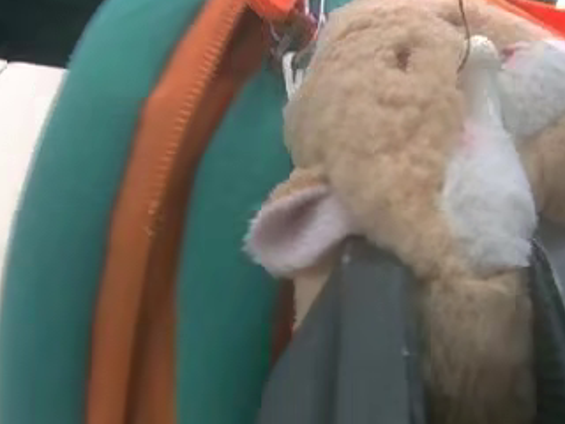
Input: Calculate the distance from the surface at (172,133) to the surface at (479,322). (in m) Reply in plain English.
Output: Looks like 0.055 m.
Input: please estimate depth for the surface at (196,350)
(in m) Reply in plain English.
Output: Looks like 0.107 m.
Input: Find which of the surface at (479,322) and the surface at (172,133) lies farther from the camera. Reply in plain English.
Output: The surface at (172,133), it's more distant.
Input: How far does the surface at (120,128) lie from the point of view of this shot? (in m) Reply in plain English.
Output: That's 0.106 m.
Input: Can you measure the surface at (196,350) to the surface at (332,106)? (in m) Reply in plain English.
Output: They're about 0.043 m apart.
Input: How far off is the surface at (193,166) from whoever took this picture? (in m) Reply in plain English.
Output: It's roughly 0.110 m from the lens.
Input: Does the surface at (97,50) lie farther from the camera than the surface at (332,106)?
Output: yes
